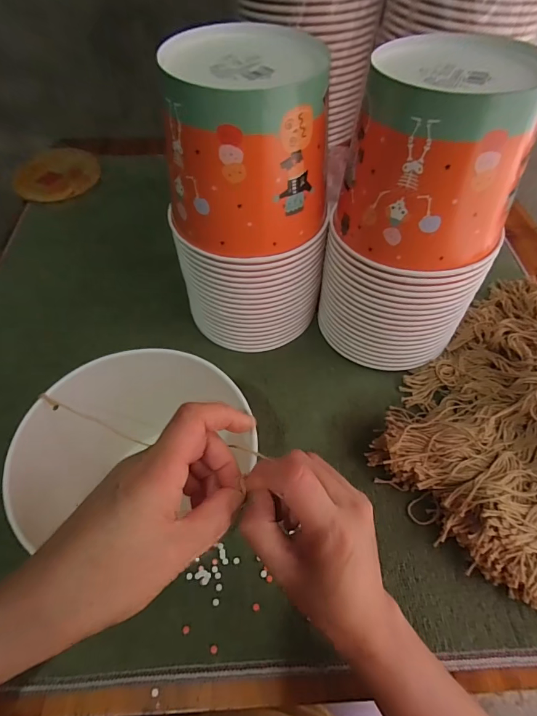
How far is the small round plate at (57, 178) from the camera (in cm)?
66.8
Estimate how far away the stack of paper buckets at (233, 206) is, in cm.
40.2
